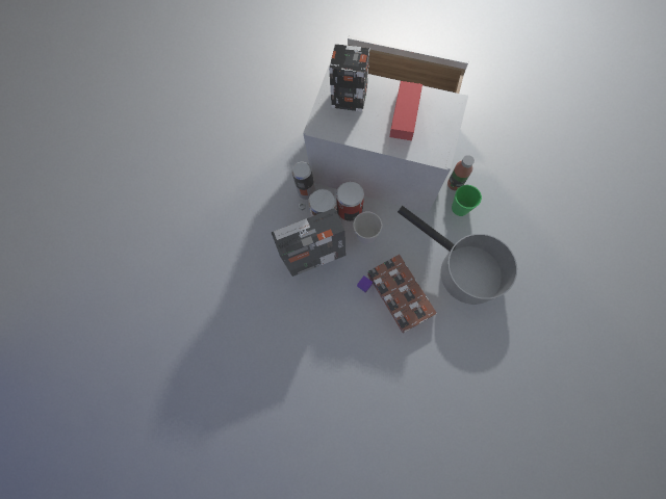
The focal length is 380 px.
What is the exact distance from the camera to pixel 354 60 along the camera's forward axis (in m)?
0.818

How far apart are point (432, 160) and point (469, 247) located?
0.314 metres

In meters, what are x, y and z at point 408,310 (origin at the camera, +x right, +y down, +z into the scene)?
(0.194, 0.157, 0.989)

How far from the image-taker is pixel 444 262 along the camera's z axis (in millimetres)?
1015

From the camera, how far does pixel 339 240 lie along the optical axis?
3.086ft

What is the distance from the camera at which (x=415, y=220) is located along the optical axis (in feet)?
3.225

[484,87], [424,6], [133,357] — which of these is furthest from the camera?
[424,6]

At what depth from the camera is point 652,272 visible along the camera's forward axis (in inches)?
40.66

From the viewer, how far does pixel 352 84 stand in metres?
0.848

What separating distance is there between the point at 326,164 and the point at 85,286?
29.93 inches

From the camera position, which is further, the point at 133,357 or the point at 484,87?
the point at 484,87

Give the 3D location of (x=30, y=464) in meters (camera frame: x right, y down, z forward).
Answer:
(-0.751, 0.534, 0.955)

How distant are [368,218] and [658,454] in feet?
2.920

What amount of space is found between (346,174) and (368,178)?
2.53 inches

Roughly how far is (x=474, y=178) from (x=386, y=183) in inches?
11.86

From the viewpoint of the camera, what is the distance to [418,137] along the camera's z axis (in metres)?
0.903

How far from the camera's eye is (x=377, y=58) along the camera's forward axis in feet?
3.415

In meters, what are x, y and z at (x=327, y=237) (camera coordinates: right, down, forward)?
(-0.013, -0.028, 0.886)

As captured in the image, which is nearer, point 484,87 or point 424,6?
point 484,87

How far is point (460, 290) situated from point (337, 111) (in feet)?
1.751

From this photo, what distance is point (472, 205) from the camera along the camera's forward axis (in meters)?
1.076

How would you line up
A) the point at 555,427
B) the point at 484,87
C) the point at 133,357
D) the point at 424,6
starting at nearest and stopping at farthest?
the point at 555,427
the point at 133,357
the point at 484,87
the point at 424,6
